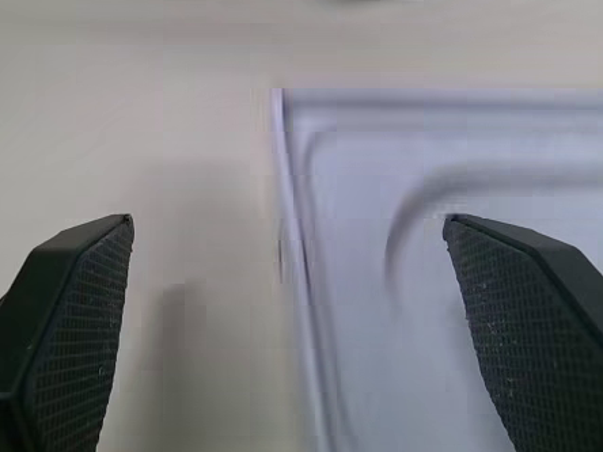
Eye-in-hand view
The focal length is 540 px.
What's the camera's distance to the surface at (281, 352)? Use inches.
4.8 inches.

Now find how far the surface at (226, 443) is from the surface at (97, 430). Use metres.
Straight line: 0.039 metres.

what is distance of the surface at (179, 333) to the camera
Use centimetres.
The surface at (179, 333) sits about 12.1 centimetres away.

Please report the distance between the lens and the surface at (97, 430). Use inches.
Estimated at 3.0 inches.

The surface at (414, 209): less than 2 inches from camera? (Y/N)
N

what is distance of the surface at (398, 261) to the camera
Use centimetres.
About 13.5 centimetres from the camera.

